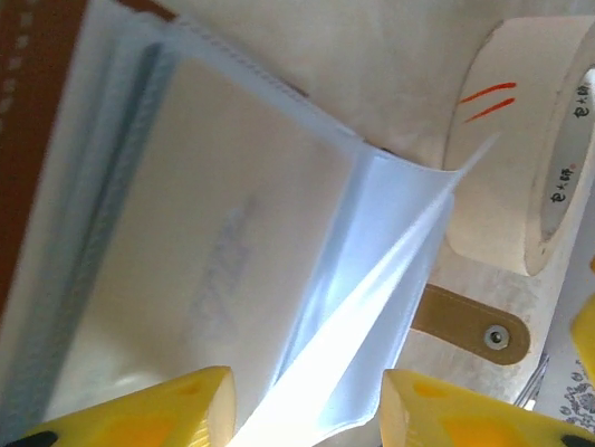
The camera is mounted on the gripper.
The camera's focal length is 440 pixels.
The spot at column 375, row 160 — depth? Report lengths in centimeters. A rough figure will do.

12 centimeters

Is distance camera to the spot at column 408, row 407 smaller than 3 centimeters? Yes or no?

no

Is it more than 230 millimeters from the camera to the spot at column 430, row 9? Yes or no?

no

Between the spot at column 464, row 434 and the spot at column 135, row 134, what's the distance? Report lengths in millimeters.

72 millimeters

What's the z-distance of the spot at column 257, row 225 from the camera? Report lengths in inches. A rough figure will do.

4 inches

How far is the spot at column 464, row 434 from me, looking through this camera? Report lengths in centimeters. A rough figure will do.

7 centimeters

